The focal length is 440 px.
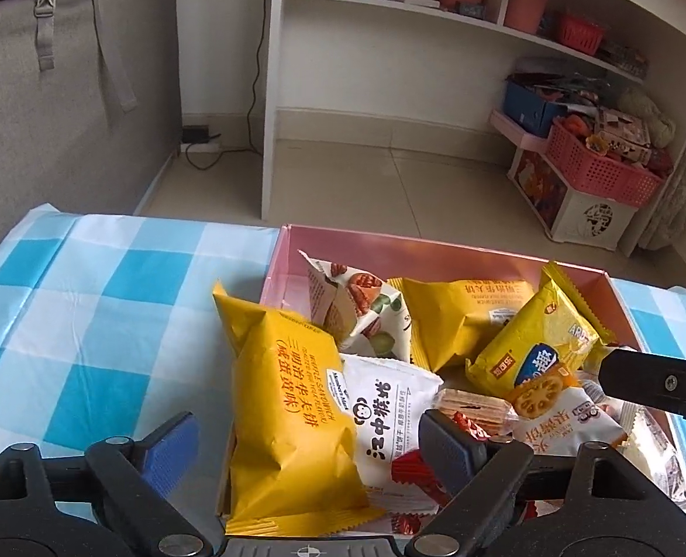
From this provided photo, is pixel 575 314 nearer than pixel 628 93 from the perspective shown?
Yes

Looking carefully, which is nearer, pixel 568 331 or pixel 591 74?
pixel 568 331

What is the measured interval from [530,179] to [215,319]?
111.8 centimetres

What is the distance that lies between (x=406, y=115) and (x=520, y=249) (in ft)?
1.701

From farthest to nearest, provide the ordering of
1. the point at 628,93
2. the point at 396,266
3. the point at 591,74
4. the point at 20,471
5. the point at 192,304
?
the point at 591,74
the point at 628,93
the point at 396,266
the point at 192,304
the point at 20,471

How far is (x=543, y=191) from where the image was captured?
42.54 inches

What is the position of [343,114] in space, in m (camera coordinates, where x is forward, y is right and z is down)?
(1.186, 0.007, -0.468)

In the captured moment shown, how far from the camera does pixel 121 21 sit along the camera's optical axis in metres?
0.563

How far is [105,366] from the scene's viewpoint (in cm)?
23.9

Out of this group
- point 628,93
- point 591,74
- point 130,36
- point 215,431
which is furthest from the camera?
point 591,74

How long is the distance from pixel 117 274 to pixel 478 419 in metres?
0.264

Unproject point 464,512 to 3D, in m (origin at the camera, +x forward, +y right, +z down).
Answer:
(0.068, 0.022, 0.041)

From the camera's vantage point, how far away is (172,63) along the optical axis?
35.08 inches

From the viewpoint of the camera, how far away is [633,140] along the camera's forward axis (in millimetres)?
812

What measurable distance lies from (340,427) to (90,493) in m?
0.106

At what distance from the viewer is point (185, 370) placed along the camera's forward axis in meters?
0.249

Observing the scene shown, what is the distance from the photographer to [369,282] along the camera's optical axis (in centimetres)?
25.1

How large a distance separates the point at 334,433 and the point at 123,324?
17.9 centimetres

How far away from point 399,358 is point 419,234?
0.753 metres

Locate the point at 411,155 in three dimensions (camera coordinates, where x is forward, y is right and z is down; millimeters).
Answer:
(1249, 204, -363)

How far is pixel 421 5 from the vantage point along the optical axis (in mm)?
829

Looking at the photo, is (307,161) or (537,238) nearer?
(537,238)

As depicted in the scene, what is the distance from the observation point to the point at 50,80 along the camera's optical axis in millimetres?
405
